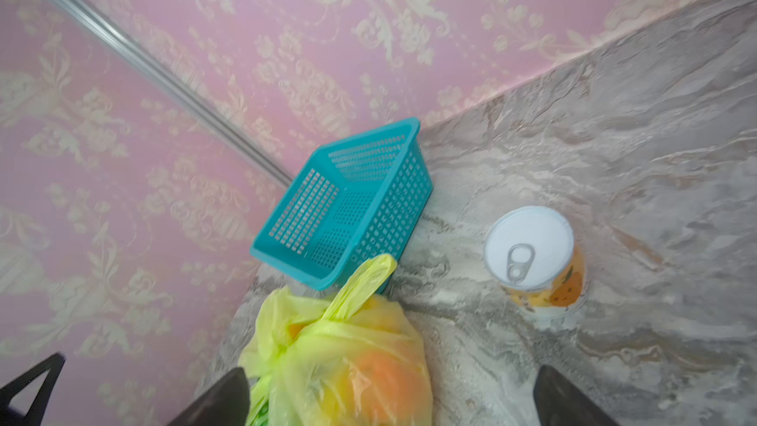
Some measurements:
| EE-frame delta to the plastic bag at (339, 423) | Left by 0.038 m; down by 0.157 m; forward by 0.078 m. |
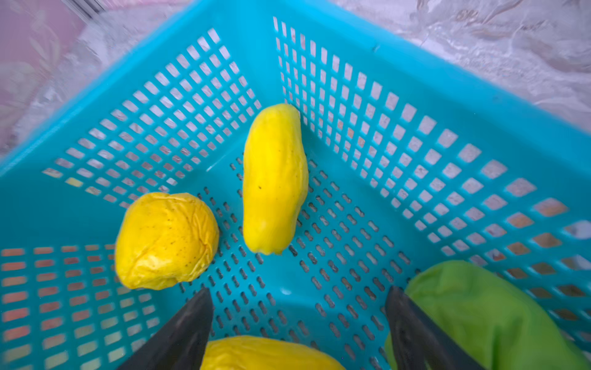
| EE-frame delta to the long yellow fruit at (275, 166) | Left by 0.013 m; up by 0.029 m; forward by 0.076 m. |
